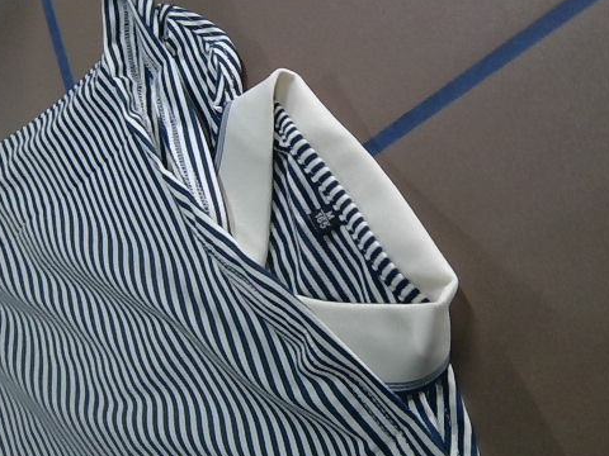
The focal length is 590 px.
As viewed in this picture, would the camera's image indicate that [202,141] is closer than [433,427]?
No

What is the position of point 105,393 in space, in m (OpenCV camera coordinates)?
(-0.119, 0.099, 0.362)

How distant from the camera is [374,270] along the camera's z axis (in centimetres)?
28.0

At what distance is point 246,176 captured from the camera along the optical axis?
33.2cm

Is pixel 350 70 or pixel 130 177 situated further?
pixel 130 177

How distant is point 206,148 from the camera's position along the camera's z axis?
0.34 m

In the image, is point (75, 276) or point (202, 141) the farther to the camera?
point (75, 276)

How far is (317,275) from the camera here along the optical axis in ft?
0.99

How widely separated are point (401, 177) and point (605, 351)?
12.0 cm

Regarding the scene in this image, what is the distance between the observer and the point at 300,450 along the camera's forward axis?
0.28 metres

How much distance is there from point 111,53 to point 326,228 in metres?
0.19

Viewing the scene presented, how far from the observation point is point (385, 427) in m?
0.26

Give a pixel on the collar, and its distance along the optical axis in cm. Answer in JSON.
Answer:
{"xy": [386, 212], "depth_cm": 28.2}

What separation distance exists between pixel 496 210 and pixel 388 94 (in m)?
0.09

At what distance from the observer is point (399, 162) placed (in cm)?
29.4

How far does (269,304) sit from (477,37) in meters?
0.17

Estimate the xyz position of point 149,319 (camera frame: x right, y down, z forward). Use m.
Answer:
(-0.091, 0.054, 0.352)

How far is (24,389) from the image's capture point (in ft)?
1.32
